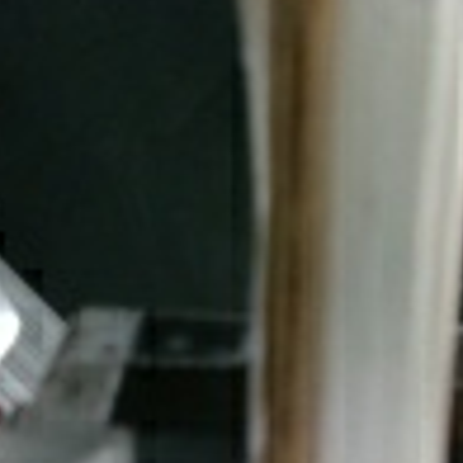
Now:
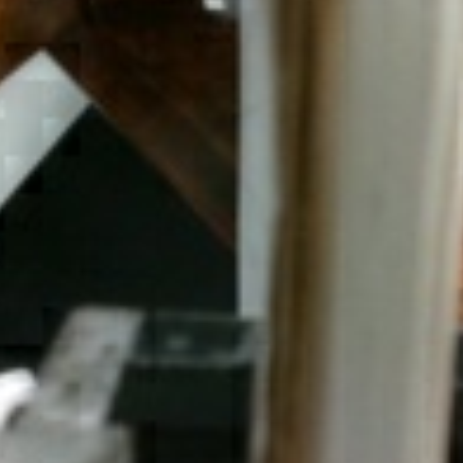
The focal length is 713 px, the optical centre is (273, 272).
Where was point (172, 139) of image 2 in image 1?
out of view
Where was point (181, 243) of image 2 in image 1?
out of view
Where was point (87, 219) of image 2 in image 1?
out of view
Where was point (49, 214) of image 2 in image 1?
out of view
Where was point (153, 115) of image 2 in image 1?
out of view
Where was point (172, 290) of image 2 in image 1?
out of view
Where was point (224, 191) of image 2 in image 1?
out of view
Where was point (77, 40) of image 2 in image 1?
out of view
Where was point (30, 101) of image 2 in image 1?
out of view
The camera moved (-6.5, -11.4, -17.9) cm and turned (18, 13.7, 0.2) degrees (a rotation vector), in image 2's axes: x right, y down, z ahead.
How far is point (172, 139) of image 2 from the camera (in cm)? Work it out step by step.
Match in image 1: out of view, so can't triangulate
Depth by eye ≈ 38.9 cm
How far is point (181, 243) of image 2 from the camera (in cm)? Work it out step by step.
Match in image 1: out of view, so can't triangulate
Depth by eye ≈ 63.6 cm
